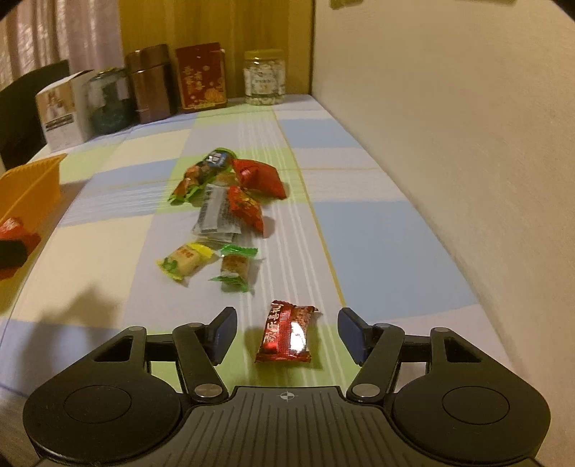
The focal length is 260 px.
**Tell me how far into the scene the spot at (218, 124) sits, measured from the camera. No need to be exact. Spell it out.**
four hundred eighty-two millimetres

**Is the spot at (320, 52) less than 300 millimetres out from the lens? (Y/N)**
N

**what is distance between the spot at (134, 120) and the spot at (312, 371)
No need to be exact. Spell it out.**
six hundred ninety-one millimetres

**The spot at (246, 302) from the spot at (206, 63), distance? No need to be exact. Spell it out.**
five hundred fifty-five millimetres

